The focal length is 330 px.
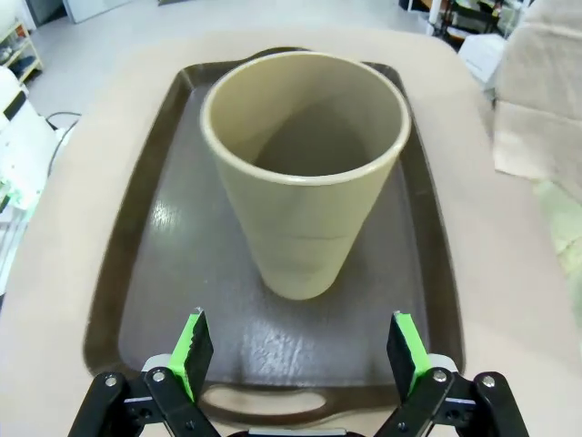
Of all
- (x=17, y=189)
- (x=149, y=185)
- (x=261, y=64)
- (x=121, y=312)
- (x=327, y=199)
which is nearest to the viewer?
(x=327, y=199)

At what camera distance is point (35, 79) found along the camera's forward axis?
84.15 inches

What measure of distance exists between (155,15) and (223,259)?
3.280 meters

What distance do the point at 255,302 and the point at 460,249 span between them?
0.184 m

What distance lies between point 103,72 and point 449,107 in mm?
2533

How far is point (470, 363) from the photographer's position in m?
0.219

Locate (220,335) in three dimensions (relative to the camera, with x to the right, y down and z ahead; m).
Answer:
(-0.056, 0.082, 0.236)

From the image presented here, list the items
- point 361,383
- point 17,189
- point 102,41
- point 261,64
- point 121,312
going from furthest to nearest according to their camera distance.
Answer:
point 102,41, point 17,189, point 121,312, point 361,383, point 261,64

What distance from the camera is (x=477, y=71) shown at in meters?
1.708

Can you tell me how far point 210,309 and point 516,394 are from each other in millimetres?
261

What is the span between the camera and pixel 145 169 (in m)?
0.304

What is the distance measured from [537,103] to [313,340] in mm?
357

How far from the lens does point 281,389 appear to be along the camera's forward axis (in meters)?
0.213

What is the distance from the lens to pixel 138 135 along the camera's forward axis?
1.168ft

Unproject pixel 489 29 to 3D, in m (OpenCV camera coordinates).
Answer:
(1.470, -1.479, 1.860)

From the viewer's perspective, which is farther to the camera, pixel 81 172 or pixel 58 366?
pixel 81 172

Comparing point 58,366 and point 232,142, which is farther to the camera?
point 58,366

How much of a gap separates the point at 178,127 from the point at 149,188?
9.2cm

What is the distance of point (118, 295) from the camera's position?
245 mm

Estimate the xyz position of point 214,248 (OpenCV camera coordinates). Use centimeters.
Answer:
(-6.8, 1.9, 27.5)

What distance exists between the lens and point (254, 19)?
229.4 centimetres

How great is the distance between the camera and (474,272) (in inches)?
10.23

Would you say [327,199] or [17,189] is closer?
[327,199]
